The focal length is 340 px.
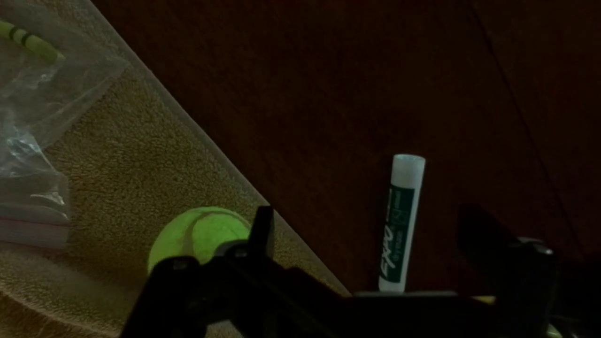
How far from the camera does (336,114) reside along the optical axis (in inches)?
8.15

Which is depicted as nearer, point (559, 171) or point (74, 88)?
point (74, 88)

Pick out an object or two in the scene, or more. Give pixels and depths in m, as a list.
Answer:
- marker [400,222]: 0.209 m

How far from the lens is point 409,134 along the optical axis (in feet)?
0.691

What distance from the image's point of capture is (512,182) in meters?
0.220

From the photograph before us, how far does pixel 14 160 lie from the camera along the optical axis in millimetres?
191

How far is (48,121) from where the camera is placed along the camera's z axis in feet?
0.633

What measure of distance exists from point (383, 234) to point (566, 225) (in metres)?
0.122

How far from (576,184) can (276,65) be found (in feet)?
0.669

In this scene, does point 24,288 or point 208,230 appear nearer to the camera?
point 208,230

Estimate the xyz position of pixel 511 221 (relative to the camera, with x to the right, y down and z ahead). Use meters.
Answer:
(0.139, 0.033, 0.229)

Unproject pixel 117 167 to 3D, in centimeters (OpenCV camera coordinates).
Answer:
(-11.3, -0.2, 20.9)

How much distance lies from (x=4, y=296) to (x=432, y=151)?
0.984 feet

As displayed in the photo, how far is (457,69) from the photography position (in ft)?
0.650

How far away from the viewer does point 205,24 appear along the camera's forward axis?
19.2 cm

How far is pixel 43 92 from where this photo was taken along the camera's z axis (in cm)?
19.0

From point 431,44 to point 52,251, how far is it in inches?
10.30

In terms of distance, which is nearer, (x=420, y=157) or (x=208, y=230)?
(x=208, y=230)
